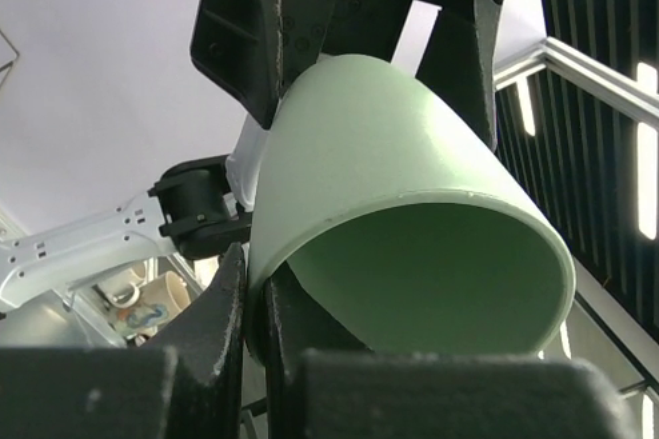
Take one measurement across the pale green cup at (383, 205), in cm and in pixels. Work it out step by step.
Physical span: about 7.8 cm
Endpoints: (260, 174), (570, 254)
Span in the image = sqrt((570 - 260)^2 + (254 - 174)^2) = 320 px
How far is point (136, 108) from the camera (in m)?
0.781
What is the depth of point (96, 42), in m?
0.710
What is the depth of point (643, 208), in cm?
314.1
